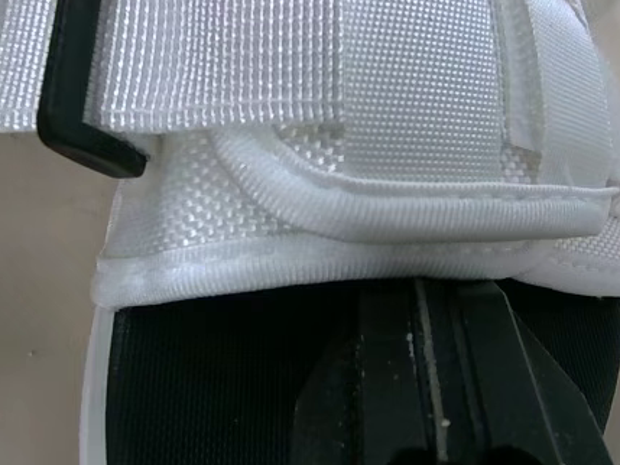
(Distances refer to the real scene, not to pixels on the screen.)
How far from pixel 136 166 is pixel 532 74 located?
5.4 cm

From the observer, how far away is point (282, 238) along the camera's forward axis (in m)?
0.067

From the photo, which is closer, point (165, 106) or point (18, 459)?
point (165, 106)

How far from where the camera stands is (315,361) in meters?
0.081

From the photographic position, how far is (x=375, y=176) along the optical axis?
6.9 cm

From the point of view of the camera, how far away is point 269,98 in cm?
6.3

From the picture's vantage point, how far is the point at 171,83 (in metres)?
0.066

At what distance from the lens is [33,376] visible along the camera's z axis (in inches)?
4.14

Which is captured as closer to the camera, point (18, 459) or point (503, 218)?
point (503, 218)

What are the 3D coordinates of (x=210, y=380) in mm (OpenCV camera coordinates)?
(-14, 22, 85)

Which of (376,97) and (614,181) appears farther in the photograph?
(614,181)

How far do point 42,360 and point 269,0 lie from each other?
0.078 meters

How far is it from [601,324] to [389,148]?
0.063m

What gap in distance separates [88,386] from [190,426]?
16 millimetres

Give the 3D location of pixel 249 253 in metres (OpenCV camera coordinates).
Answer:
(-0.007, 0.002, 0.068)

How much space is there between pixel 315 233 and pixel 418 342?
0.018m

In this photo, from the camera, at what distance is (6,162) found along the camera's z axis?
122 mm

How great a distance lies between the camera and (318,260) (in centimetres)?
6.8

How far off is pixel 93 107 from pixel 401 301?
43 millimetres

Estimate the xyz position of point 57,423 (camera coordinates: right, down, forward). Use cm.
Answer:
(-4.3, 3.3, 10.2)

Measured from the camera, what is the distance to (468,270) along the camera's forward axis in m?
0.073
